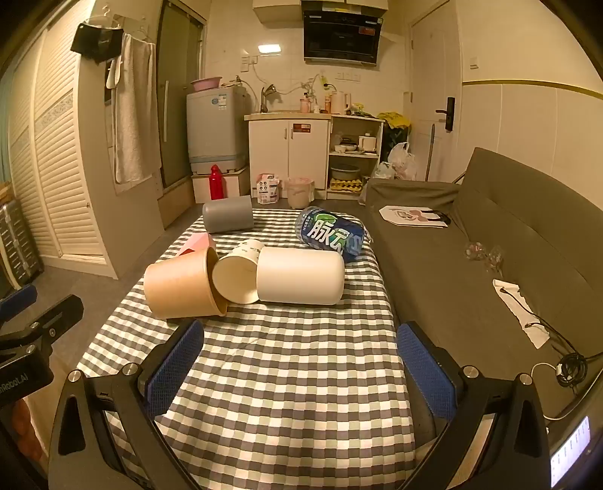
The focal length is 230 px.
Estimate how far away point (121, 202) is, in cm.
102.9
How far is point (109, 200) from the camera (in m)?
0.924
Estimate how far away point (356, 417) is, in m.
0.166
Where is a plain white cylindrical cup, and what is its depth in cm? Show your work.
Location: (302, 276)
Opposite edges: (257, 273), (344, 278)
Apparent size = sqrt((344 - 257)^2 + (278 - 273)^2) = 87 px
Physical size ≈ 9.9 cm
Distance = focal length * physical size / apparent size = 230 * 9.9 / 87 = 26.2 cm
